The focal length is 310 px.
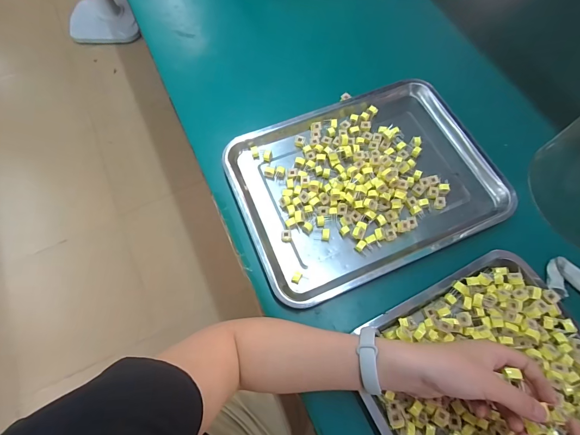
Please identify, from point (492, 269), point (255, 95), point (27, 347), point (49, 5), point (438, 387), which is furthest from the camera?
point (49, 5)

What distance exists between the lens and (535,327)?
38.1cm

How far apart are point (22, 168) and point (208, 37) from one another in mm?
1188

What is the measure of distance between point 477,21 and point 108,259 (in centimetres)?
159.5

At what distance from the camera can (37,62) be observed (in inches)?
59.93

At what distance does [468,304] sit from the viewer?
0.409 metres

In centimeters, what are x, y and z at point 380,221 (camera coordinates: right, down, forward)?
(13.6, 0.6, 46.6)

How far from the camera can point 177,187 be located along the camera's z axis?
1.324m

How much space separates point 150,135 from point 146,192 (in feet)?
0.931

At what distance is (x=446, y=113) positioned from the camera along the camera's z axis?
0.543 meters

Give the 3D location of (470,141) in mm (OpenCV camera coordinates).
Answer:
(300, -126, 514)

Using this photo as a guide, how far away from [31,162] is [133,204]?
1.624 ft

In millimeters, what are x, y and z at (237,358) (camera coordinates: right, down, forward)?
(-60, 163, 358)

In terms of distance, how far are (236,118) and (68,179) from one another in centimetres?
108.8

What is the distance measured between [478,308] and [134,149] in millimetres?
1405

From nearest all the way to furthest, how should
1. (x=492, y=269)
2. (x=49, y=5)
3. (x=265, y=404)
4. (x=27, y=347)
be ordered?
(x=492, y=269) → (x=265, y=404) → (x=27, y=347) → (x=49, y=5)

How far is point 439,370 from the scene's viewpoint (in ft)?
0.964

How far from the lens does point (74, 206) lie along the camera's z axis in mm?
1244

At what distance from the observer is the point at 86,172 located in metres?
1.311

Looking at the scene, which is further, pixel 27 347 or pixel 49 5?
pixel 49 5

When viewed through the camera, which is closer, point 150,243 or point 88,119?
point 150,243

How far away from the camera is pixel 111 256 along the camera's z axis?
1198 mm

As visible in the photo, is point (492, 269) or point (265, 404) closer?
point (492, 269)
